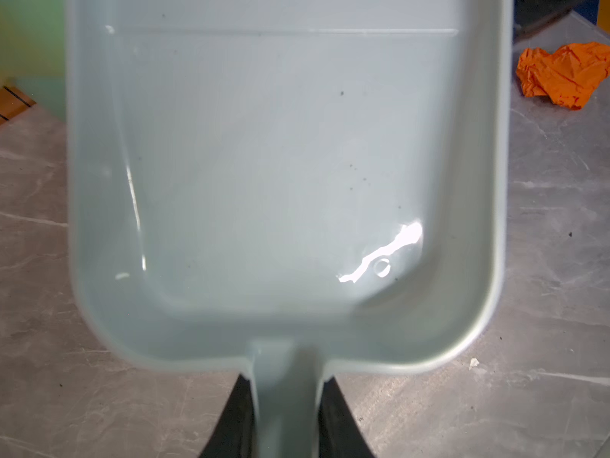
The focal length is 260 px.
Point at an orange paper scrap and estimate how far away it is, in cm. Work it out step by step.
Pixel: (565, 75)
Endpoints: (566, 45), (570, 108)
Apparent size = √((570 − 566)² + (108 − 45)²) = 63 px
Physical size ≈ 8.3 cm
Depth = focal length × physical size ÷ apparent size = 260 × 8.3 ÷ 63 = 34.3 cm
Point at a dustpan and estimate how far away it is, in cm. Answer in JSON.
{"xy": [288, 139], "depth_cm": 9.7}
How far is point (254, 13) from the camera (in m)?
0.090
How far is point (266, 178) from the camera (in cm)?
9.9
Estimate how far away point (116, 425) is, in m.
0.262
